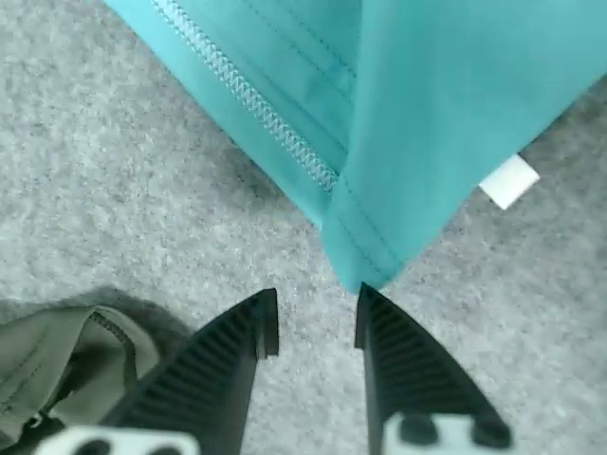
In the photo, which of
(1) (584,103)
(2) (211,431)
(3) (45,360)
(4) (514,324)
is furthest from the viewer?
(3) (45,360)

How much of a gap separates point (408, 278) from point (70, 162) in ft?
0.448

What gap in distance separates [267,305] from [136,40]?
10.4 centimetres

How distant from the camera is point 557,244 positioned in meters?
0.142

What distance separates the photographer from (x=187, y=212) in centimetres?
16.3

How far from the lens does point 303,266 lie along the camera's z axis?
0.162 m

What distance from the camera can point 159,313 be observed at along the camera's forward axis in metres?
0.179

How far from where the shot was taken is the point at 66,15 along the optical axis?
5.97 inches

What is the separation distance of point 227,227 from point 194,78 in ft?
0.177

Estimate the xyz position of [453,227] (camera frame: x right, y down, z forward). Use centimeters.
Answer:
(5.2, -0.1, 14.7)

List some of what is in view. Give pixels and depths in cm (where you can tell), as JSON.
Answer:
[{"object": "white tag", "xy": [509, 181], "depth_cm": 13.9}, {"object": "teal shirt", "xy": [455, 95]}]

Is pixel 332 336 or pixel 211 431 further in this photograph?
pixel 332 336

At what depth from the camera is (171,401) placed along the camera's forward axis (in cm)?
8.6

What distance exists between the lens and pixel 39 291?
18.7 cm

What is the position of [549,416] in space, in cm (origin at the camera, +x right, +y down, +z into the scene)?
(9.2, 7.0, 15.9)

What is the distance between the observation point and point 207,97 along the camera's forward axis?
5.92 inches

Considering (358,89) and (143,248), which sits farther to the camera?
(143,248)
